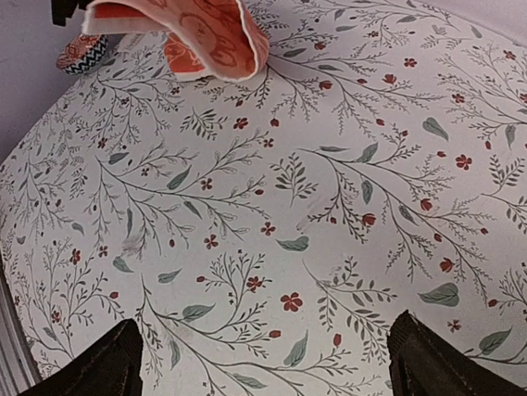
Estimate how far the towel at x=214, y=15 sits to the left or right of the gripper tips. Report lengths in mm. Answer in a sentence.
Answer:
Seen from the wrist camera, the towel at x=214, y=15 is offset from the fingertips by 47 millimeters to the left.
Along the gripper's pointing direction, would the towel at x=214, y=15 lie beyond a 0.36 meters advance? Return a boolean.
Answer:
false
